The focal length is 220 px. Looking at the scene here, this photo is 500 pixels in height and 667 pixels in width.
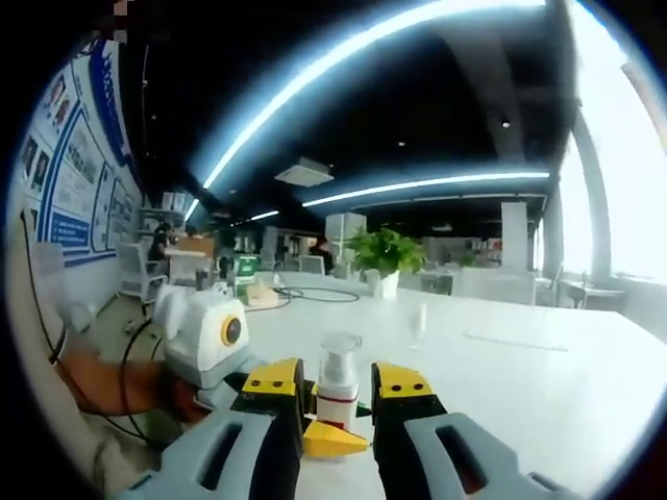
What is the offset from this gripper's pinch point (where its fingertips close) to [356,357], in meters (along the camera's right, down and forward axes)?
(0.015, 0.130, 0.247)

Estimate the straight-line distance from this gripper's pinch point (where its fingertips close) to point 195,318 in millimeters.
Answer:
118

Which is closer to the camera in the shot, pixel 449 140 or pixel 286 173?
pixel 449 140

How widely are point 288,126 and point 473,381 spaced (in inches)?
125.15

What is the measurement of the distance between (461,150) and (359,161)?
64.81 inches

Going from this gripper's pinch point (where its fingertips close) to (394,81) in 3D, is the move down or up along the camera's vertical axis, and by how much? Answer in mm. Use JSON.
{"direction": "up", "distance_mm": 1799}

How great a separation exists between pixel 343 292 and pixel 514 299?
91.1 centimetres

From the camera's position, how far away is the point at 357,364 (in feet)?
1.142

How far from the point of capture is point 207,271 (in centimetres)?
95.5

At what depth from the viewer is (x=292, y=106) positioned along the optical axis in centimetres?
216.4

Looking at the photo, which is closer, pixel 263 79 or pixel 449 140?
pixel 263 79

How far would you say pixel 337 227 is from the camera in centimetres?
548.8

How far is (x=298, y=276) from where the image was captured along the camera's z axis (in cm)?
164.4

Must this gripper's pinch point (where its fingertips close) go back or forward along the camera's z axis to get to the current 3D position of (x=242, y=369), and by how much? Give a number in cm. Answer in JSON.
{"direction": "forward", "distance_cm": 4.5}

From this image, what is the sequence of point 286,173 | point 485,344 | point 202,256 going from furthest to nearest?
point 286,173 > point 202,256 > point 485,344

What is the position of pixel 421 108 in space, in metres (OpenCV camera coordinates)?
(0.891, -1.671, 1.965)

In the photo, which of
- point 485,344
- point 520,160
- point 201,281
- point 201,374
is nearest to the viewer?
point 201,374

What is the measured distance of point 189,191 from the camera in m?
4.430

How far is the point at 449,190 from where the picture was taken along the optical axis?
397.8 centimetres

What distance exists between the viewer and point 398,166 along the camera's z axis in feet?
10.969

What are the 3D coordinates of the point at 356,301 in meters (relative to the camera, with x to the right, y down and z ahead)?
(0.060, 0.183, 0.894)

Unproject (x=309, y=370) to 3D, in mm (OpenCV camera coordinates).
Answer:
(-53, 180, 314)

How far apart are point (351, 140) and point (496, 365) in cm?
312.4

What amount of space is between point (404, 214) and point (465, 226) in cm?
151.6

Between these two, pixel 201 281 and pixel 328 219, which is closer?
pixel 201 281

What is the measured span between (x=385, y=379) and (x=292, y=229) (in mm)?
5496

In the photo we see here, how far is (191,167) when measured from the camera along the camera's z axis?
3461 millimetres
